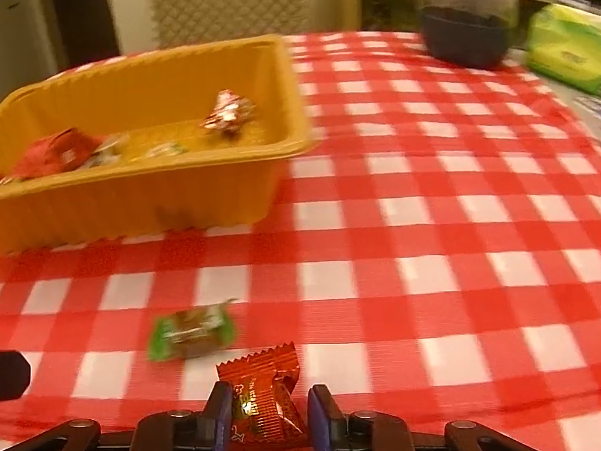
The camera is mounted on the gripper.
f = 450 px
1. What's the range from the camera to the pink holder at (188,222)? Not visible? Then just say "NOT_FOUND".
NOT_FOUND
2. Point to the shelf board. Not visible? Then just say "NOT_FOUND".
NOT_FOUND
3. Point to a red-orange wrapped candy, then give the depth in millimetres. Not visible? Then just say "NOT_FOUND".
(266,403), 132 mm
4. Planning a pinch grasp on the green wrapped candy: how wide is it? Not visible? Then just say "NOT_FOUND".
approximately 23 mm
